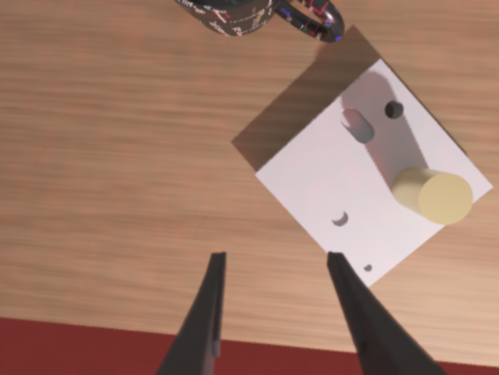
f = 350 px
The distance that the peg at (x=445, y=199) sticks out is 4.6 centimeters.
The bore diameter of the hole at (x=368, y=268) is 0.6 centimeters.
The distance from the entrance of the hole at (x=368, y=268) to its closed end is 0.3 centimeters.
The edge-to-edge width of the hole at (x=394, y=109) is 1.2 centimeters.
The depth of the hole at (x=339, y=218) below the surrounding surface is 0.3 centimeters.
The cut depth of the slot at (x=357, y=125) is 0.9 centimeters.
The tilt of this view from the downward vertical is 9 degrees.
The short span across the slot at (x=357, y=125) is 1.4 centimeters.
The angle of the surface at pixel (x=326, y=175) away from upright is 90 degrees.
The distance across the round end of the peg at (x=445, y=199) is 2.9 centimeters.
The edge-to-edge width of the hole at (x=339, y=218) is 1.2 centimeters.
